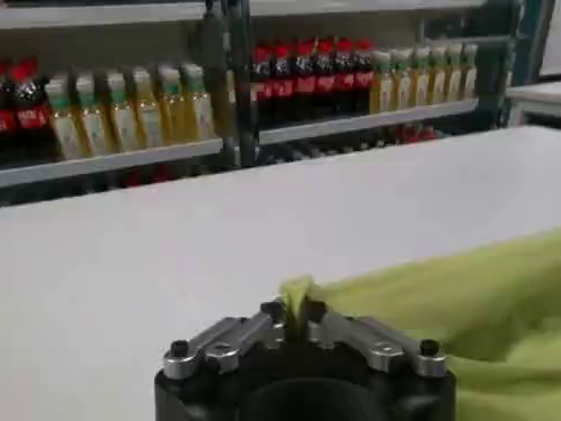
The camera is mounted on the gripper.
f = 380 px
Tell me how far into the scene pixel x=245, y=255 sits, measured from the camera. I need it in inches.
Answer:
15.5 in
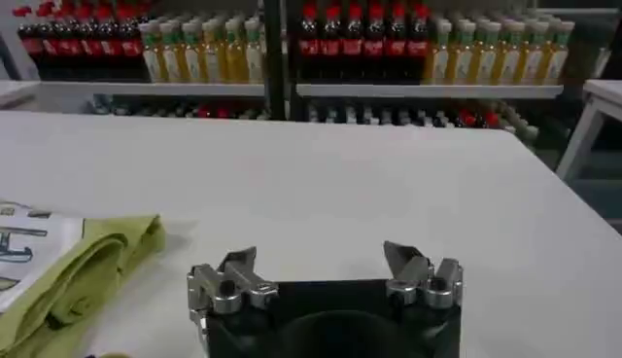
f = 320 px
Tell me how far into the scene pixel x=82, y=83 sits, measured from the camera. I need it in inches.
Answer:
44.8 in
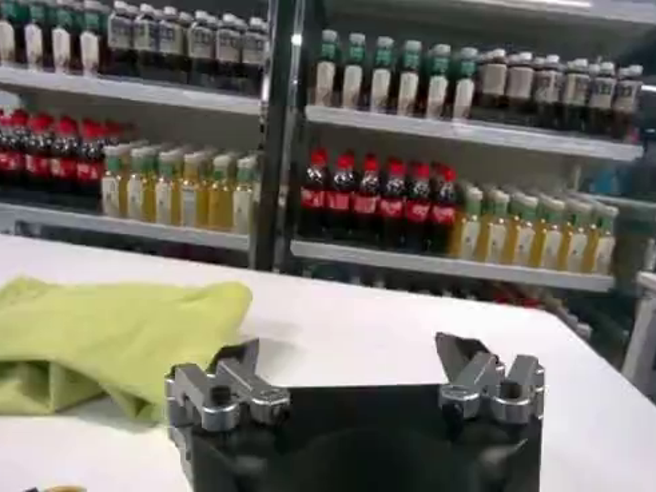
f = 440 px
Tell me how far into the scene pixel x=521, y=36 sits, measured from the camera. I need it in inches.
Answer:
50.9 in
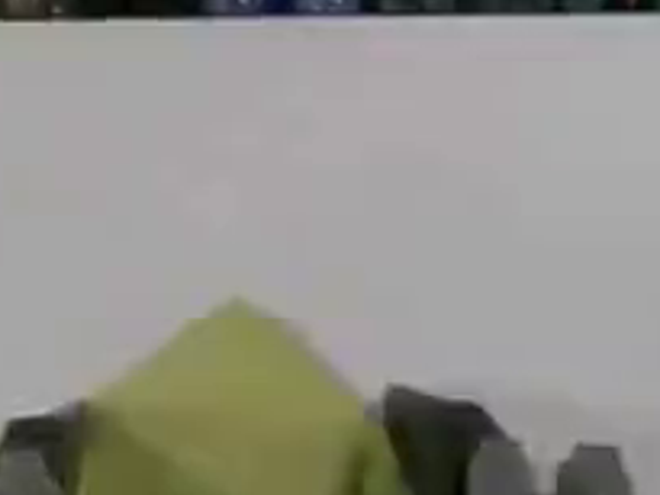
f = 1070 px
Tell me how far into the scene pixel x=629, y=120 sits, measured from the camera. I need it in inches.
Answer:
13.1 in
